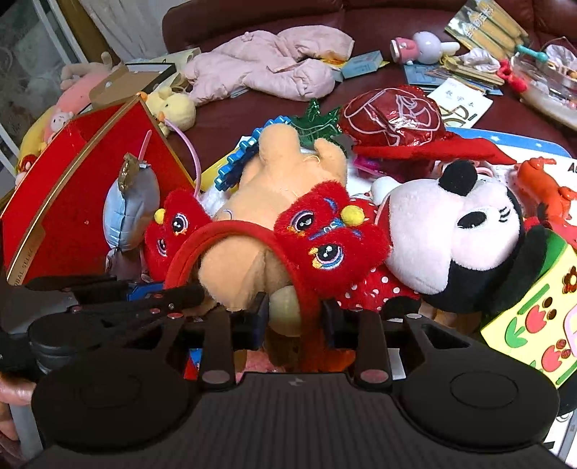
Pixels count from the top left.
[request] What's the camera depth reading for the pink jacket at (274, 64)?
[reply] 741 mm from the camera.
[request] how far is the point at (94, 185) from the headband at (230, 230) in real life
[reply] About 219 mm apart.
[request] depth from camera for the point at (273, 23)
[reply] Somewhere near 825 mm.
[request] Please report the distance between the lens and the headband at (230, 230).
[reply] It's about 179 mm away.
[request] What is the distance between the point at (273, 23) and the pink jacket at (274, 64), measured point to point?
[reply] The distance is about 301 mm.
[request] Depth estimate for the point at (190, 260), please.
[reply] Estimated at 195 mm.
